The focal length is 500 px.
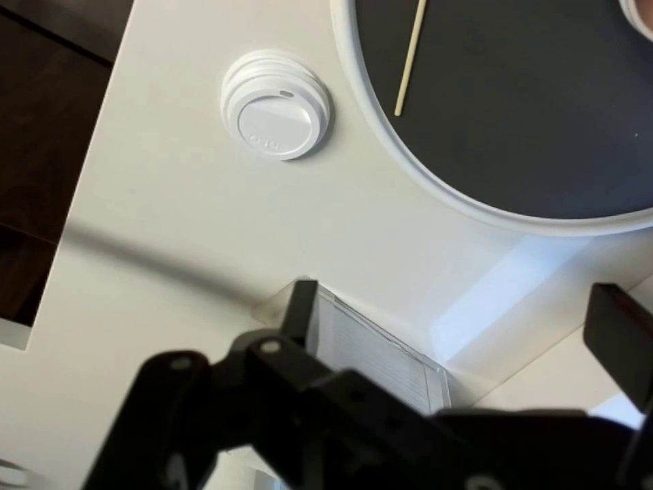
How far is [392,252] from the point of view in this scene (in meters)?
0.548

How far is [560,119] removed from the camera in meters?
0.417

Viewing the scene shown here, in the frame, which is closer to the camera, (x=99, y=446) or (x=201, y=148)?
(x=201, y=148)

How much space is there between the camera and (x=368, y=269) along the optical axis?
56.6 cm

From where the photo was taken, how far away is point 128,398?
0.099 meters

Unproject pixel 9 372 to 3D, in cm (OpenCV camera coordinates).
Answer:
(-43.4, 17.5, 71.3)

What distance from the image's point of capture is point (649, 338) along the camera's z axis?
12.2cm

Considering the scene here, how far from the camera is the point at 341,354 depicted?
555 mm

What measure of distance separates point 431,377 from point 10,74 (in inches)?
40.46

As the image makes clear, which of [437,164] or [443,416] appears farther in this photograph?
[437,164]

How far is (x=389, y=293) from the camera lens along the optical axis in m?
0.592

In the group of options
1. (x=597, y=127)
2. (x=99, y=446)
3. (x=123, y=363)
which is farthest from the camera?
(x=99, y=446)

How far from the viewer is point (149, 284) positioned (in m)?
0.592

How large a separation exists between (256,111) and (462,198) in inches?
8.07

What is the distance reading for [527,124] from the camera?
421 mm

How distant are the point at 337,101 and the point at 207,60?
11.2 centimetres

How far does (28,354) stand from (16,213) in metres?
0.266

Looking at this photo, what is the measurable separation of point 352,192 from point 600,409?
0.386m

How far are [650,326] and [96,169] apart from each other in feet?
1.592

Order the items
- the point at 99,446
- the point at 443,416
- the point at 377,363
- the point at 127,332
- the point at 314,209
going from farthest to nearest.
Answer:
1. the point at 99,446
2. the point at 127,332
3. the point at 377,363
4. the point at 314,209
5. the point at 443,416

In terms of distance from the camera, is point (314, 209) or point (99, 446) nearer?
point (314, 209)

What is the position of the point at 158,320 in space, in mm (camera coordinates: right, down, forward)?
(-208, 94, 634)

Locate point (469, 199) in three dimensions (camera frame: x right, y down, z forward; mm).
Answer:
(137, -44, 471)
